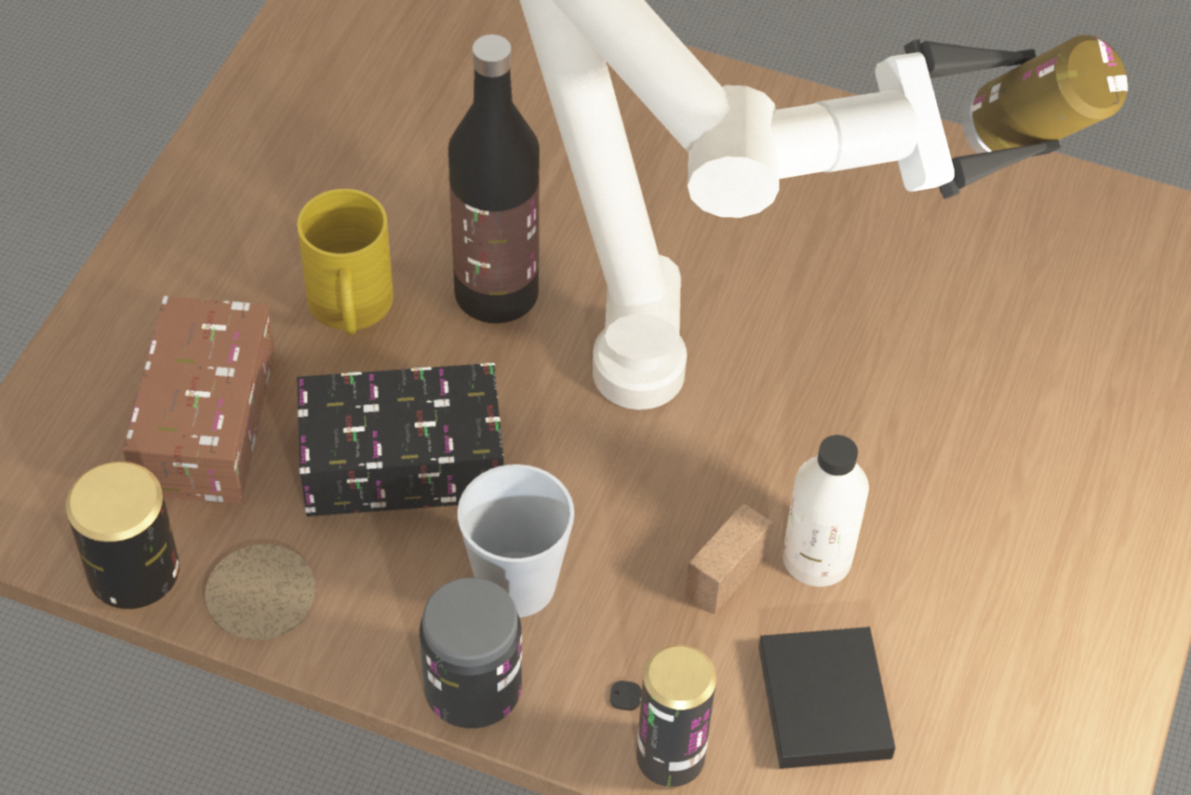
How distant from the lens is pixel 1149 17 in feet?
10.642

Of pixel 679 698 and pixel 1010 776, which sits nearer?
pixel 679 698

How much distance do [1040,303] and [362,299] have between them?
608 millimetres

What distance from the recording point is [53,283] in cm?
288.6

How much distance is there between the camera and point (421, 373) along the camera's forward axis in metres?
1.796

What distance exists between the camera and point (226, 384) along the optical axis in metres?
1.783

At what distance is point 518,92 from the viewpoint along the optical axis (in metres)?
2.082

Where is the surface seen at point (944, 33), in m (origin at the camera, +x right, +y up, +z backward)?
(0.522, 0.542, -3.211)

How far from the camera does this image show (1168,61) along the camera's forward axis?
318.8 centimetres

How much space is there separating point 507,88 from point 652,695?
503 mm

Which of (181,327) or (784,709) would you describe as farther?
(181,327)

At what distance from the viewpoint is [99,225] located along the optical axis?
116.06 inches

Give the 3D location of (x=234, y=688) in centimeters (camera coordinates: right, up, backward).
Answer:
(-42.4, -34.2, -253.0)

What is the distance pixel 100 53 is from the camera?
3.144 m

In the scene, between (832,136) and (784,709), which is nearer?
(832,136)

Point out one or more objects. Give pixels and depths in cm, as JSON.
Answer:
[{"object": "mug", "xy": [346, 277], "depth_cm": 182.4}, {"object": "box", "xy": [825, 697], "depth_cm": 167.5}]

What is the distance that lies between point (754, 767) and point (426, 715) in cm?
25.8

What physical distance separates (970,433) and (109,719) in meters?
1.153
